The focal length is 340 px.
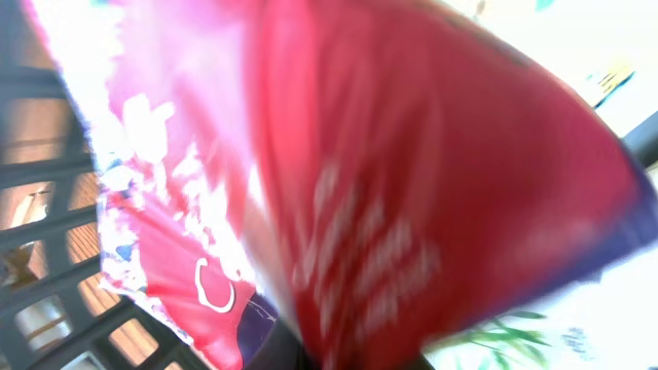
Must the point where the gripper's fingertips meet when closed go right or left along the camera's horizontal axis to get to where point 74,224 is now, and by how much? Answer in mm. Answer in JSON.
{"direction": "left", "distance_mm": 113}

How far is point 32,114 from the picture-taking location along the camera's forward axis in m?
0.10

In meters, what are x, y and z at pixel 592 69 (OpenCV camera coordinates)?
(0.082, -0.037, 0.104)

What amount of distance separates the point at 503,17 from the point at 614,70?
3.7cm

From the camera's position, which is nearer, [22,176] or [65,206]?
[22,176]

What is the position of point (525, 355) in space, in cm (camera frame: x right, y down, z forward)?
(7.5, 6.5, 12.7)

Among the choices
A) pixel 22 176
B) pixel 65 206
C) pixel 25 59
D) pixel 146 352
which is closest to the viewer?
pixel 25 59

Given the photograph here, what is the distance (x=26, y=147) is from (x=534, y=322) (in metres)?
0.19

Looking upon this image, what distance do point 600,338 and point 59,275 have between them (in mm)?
220

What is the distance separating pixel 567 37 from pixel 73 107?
0.522 ft

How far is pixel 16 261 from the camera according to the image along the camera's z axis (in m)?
0.13

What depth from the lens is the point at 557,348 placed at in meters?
0.12

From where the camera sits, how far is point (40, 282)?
0.14 meters

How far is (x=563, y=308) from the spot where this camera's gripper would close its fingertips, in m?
0.09

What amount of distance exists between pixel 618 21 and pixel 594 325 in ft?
0.33

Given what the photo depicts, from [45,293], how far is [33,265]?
1.5 centimetres

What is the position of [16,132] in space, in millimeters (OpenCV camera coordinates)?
(-95, -16, 101)

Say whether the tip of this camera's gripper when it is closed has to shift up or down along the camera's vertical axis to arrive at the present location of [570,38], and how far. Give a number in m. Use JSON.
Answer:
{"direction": "up", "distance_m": 0.079}

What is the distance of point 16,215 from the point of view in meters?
0.12

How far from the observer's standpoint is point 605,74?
0.339ft

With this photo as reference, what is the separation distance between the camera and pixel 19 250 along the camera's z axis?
132 millimetres

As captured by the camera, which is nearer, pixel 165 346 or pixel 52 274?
pixel 52 274

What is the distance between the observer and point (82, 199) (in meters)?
0.14

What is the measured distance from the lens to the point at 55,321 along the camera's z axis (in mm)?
146

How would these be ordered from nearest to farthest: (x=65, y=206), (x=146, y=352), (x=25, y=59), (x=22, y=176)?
(x=25, y=59) < (x=22, y=176) < (x=65, y=206) < (x=146, y=352)

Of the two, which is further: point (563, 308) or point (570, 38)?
point (563, 308)

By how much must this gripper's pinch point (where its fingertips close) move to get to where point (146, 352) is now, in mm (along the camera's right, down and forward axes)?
(-91, 49, 70)
